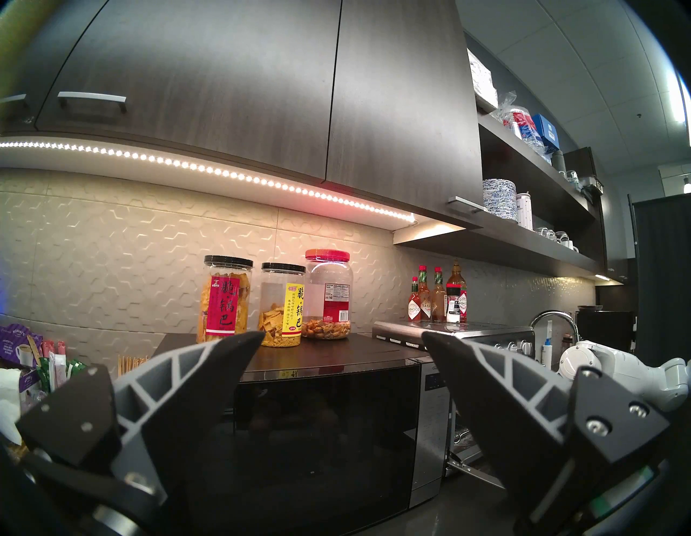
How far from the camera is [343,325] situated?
0.65 m

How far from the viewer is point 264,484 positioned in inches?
11.98

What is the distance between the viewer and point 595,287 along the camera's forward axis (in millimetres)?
2281

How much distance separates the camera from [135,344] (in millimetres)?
551

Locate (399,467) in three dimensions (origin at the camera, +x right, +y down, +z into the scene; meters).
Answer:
(0.095, 0.349, 0.415)

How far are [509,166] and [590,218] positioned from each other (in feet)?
3.50

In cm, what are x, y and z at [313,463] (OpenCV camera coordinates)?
(-4.3, 27.7, 34.0)

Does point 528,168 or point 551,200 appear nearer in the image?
point 528,168

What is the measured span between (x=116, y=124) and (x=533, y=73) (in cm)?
258.9

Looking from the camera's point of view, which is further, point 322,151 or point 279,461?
point 322,151

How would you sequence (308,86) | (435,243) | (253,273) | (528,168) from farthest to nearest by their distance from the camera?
(528,168), (435,243), (253,273), (308,86)

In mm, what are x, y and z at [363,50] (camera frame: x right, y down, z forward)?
(40, -458, 503)

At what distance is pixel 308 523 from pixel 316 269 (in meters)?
0.51

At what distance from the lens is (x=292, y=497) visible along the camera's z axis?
1.053ft

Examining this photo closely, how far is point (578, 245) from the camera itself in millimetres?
1586

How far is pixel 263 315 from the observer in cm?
54.1

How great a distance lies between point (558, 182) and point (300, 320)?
1.37m

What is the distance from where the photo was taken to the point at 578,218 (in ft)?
5.01

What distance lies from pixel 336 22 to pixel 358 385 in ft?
2.30

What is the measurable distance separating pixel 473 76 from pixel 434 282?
682 mm

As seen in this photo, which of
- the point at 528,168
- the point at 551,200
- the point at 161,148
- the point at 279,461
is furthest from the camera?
the point at 551,200

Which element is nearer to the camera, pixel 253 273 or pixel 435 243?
pixel 253 273

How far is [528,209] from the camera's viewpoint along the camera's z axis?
38.30 inches
